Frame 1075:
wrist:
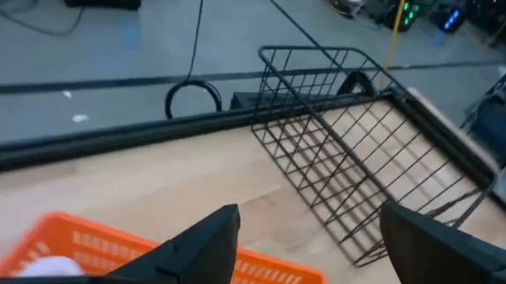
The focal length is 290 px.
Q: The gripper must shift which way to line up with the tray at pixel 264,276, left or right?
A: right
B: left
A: B: left
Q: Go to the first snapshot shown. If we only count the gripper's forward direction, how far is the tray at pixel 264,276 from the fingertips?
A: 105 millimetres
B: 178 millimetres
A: A: 105 millimetres
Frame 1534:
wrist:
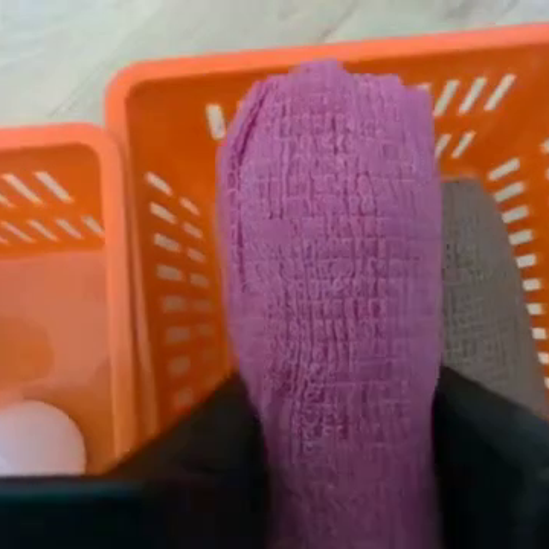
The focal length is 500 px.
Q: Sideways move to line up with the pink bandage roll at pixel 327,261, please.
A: left: 5 millimetres
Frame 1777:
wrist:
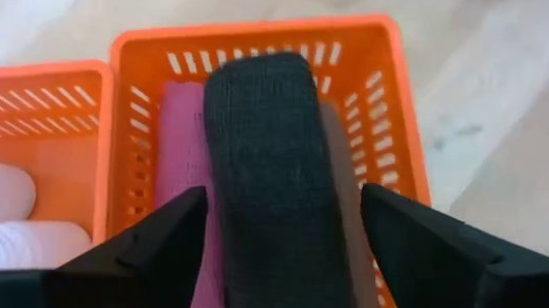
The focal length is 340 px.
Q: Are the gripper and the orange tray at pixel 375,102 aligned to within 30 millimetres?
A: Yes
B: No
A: B: No
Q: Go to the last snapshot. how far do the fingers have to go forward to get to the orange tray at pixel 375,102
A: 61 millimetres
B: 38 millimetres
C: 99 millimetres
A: B: 38 millimetres
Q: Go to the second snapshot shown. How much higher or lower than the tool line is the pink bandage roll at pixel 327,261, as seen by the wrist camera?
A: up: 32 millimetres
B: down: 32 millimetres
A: A: up: 32 millimetres
